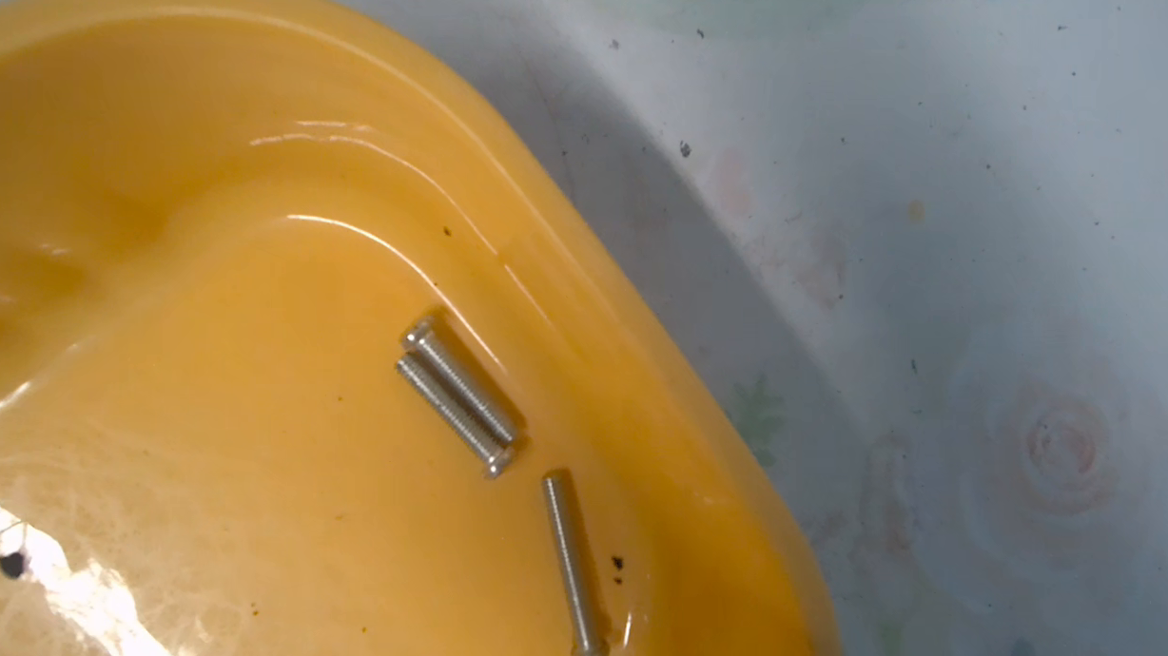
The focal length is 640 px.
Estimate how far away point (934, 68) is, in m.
0.195
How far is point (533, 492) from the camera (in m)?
0.158
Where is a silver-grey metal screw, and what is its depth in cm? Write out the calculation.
Location: (416, 373)
Edges: (409, 356), (505, 469)
Size in the image = √((505 − 409)² + (469 − 356)²) = 148 px
Physical size ≈ 3.4 cm
Depth = focal length × physical size / size in the image = 640 × 3.4 / 148 = 14.7 cm
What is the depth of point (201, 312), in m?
0.138
